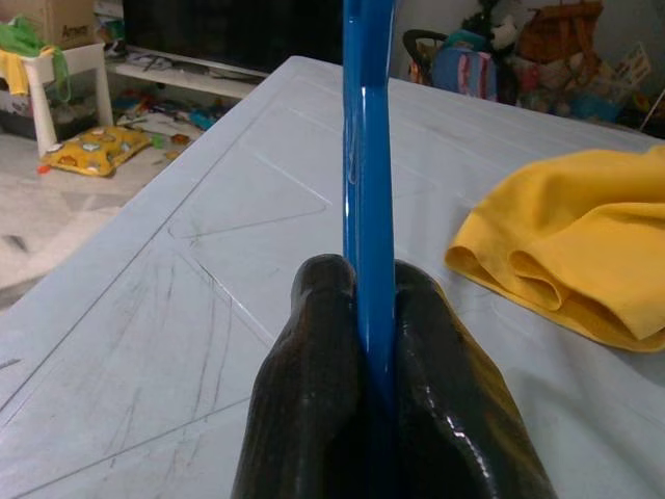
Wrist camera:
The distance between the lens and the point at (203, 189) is 28.7 cm.
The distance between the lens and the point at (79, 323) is 17.4 cm.
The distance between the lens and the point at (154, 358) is 16.7 cm.
